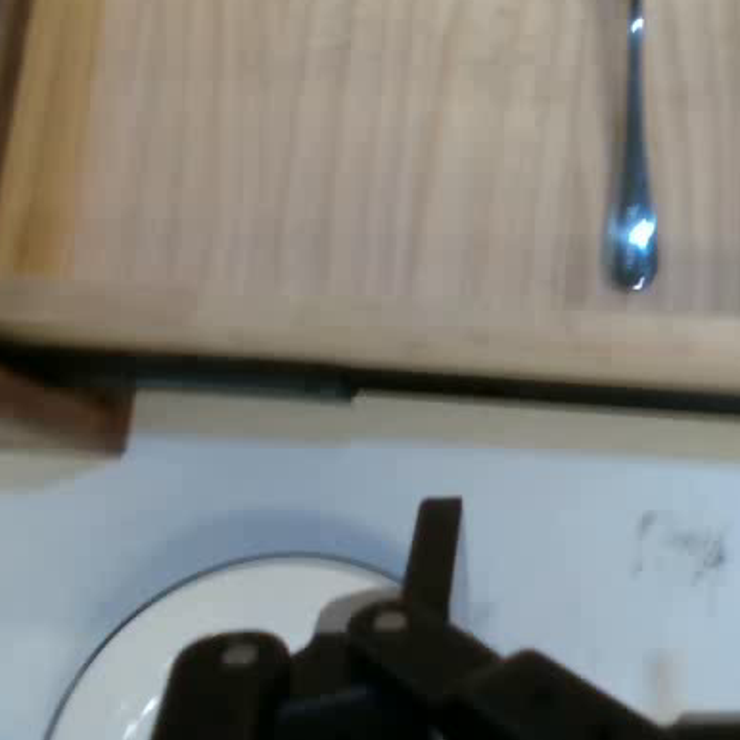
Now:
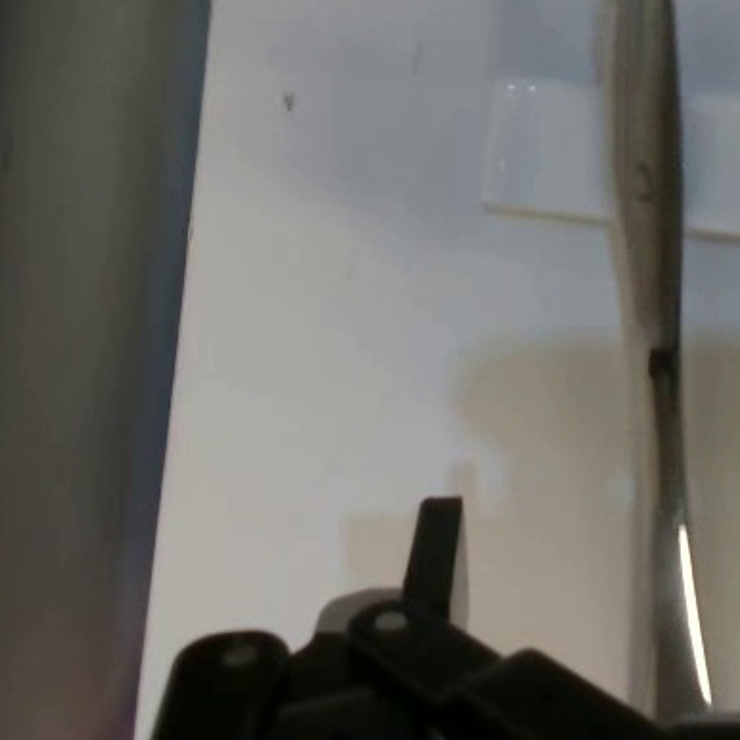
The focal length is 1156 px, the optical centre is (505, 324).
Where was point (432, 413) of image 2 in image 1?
out of view
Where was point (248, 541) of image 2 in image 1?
out of view
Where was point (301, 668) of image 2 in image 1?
on the gripper
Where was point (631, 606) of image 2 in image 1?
out of view
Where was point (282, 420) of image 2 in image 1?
out of view
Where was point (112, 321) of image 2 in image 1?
out of view
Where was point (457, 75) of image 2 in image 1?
out of view
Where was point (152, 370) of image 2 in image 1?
out of view
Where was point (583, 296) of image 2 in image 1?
out of view
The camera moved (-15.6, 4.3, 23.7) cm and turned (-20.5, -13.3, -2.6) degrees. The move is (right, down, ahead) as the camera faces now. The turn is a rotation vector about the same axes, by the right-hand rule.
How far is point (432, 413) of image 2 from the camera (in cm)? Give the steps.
In image 1: out of view, so can't triangulate
Depth by eye ≈ 30.4 cm
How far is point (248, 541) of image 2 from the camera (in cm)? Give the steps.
In image 1: out of view, so can't triangulate
Depth by eye ≈ 32.5 cm
